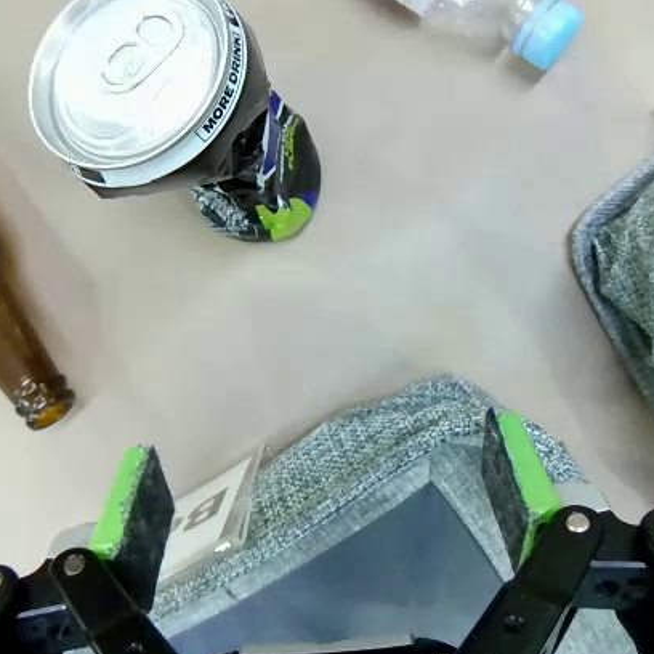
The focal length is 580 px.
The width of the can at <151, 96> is 0.052 m.
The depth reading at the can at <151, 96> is 0.126 m.
